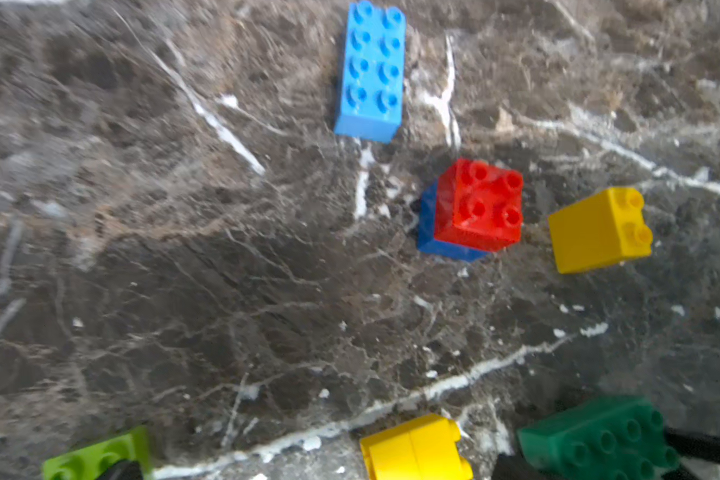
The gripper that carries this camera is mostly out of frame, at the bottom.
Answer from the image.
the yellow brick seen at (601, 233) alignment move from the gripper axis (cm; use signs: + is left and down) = -14.2, -2.1
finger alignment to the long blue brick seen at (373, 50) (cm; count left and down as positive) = -3.3, -9.6
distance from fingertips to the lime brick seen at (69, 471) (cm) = 9.6
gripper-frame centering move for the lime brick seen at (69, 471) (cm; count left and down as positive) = 8.7, 3.3
